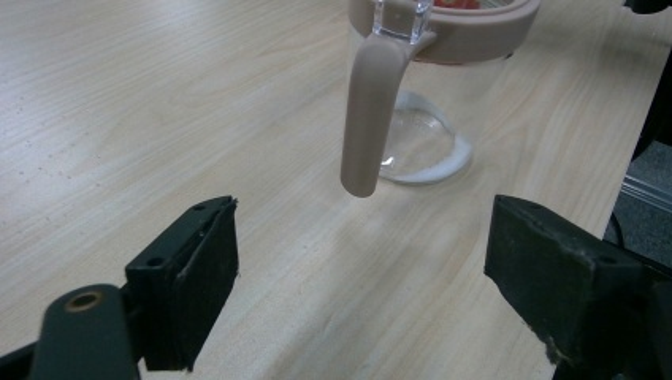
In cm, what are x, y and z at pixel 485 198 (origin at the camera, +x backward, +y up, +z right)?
(-19.3, -0.5, 8.4)

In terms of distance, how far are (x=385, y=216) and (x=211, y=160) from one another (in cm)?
10.8

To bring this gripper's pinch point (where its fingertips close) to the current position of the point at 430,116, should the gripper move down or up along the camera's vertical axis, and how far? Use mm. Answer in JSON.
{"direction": "up", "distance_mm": 42}

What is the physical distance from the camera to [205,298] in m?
0.078

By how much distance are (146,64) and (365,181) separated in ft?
0.724

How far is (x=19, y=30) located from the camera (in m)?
0.291

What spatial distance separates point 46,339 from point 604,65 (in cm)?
38.2

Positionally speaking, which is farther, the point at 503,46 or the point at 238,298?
the point at 238,298

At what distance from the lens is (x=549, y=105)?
25.0 cm

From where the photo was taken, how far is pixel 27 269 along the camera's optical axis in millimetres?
157

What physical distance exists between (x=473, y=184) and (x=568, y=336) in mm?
140

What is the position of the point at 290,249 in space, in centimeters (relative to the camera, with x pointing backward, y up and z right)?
(-16.9, -2.9, -2.2)

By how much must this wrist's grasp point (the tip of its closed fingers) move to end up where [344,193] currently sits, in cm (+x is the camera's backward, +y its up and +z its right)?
(-7.9, 0.5, -0.5)

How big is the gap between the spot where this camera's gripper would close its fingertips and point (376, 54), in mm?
54

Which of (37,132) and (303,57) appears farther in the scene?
(303,57)

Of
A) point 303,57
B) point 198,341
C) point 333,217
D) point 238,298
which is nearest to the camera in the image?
point 198,341

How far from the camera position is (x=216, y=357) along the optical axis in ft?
0.447

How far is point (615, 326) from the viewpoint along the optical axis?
0.206 ft

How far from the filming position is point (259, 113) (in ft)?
0.769

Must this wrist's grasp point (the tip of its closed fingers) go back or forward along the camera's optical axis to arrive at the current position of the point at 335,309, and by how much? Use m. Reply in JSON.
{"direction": "forward", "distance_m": 0.037}

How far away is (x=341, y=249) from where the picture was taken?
0.558 feet

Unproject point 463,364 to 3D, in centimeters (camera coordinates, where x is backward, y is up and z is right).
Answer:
(-13.8, -7.1, 5.1)

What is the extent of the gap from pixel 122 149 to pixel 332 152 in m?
0.127

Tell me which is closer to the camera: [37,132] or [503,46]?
[503,46]

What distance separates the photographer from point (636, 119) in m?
0.242

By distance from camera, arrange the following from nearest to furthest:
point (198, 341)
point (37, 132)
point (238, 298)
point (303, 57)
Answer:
point (198, 341) → point (238, 298) → point (37, 132) → point (303, 57)

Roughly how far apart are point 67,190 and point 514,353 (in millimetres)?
235
